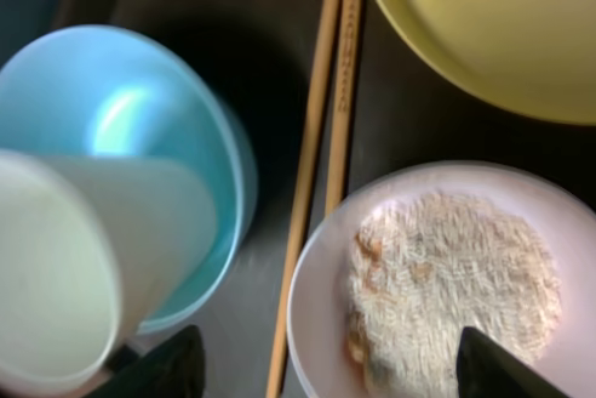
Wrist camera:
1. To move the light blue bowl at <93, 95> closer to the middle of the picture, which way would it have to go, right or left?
Right
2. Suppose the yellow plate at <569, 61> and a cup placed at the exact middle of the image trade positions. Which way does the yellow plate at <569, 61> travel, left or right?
Left
